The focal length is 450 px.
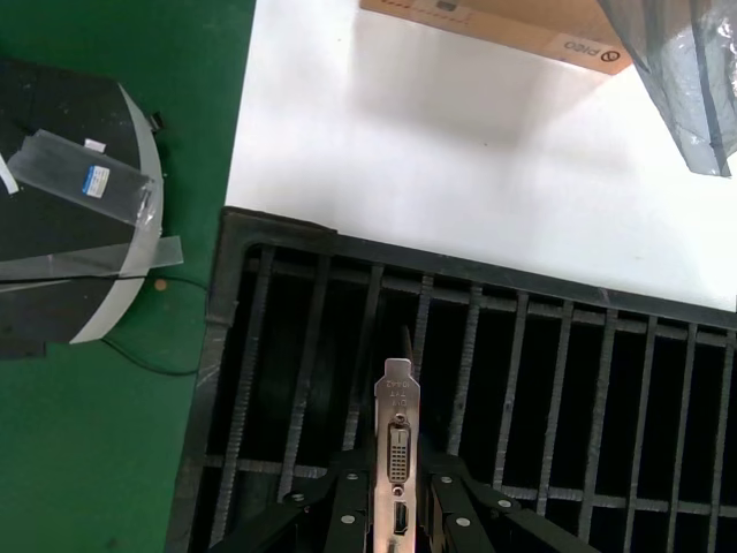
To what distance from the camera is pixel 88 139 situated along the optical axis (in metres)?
0.827

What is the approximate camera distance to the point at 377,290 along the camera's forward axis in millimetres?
316

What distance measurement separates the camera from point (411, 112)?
1.544 ft

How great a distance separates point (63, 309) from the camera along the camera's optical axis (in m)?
0.796

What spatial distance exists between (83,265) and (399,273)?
72.4cm

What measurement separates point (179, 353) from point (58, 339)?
29.3 cm

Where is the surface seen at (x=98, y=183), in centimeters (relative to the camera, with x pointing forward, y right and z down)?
(81.8, -49.9, -17.5)

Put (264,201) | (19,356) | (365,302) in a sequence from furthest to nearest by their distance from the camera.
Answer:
1. (19,356)
2. (264,201)
3. (365,302)

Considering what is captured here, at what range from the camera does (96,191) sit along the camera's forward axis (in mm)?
816

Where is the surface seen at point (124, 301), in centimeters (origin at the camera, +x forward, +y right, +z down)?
(88.4, -48.5, 4.3)

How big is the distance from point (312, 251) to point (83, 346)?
38.06 inches

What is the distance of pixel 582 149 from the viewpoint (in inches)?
19.95

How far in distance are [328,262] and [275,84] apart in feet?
0.776

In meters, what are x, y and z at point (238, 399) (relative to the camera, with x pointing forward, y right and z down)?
(0.302, -0.088, 0.080)

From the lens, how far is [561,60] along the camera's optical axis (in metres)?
0.504

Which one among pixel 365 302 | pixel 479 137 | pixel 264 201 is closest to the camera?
pixel 365 302

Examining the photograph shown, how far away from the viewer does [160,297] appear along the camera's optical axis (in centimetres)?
105.5

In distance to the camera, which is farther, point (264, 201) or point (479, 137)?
point (479, 137)

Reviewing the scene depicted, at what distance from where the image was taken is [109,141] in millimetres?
836

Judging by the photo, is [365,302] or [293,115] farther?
[293,115]

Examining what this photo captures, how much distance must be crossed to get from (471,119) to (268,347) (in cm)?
32.6

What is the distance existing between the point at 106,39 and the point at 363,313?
3.731ft
